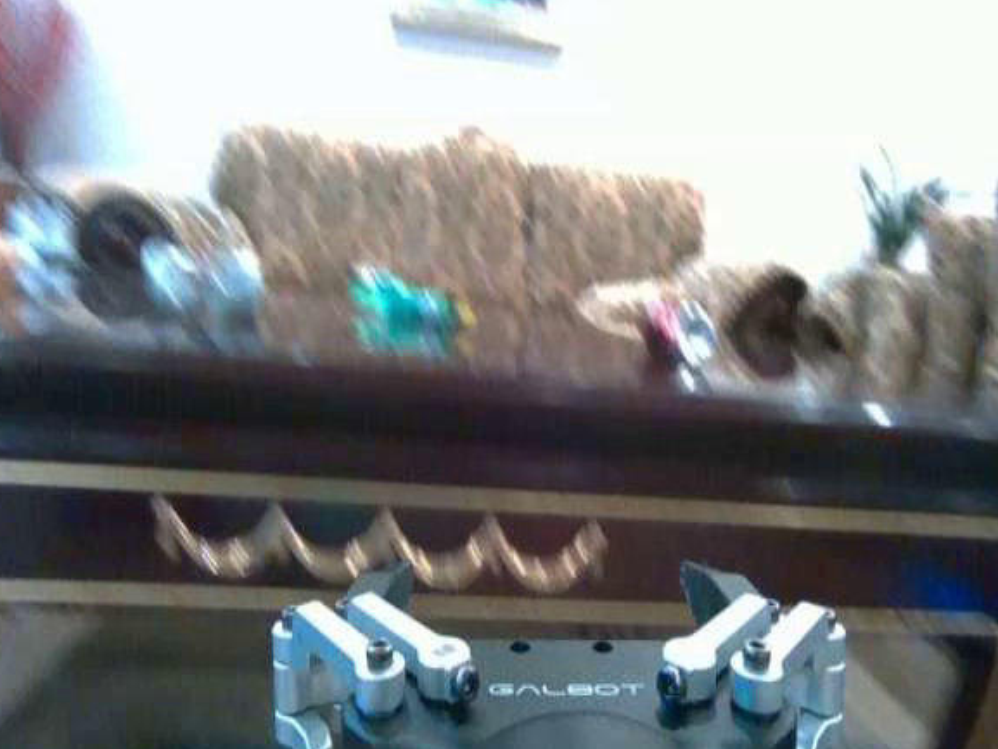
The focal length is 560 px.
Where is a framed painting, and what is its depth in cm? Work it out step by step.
Position in the image: (476, 4)
Endpoints: (395, 10), (549, 10)
Size in pixels = 549 - 395 = 154 px
Physical size ≈ 69.3 cm
Distance = focal length × physical size / size in pixels = 560 × 69.3 / 154 = 252.0 cm
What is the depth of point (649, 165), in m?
2.691
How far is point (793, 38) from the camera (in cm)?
268.8
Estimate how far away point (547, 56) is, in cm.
259.0
